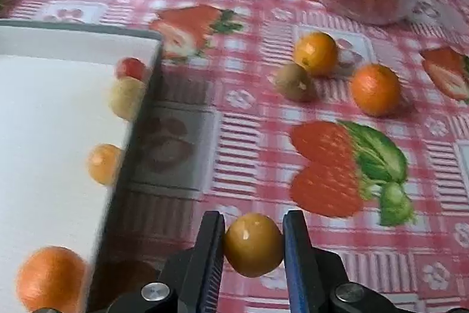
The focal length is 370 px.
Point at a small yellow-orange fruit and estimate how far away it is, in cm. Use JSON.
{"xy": [254, 244], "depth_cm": 10.6}
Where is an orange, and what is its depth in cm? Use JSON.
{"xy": [51, 280], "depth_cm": 13.0}
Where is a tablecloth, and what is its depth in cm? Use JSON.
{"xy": [429, 89], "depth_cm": 29.8}
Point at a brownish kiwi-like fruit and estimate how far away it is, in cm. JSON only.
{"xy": [294, 82], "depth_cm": 25.1}
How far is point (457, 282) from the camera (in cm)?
18.5
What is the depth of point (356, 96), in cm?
25.8
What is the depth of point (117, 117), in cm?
23.0
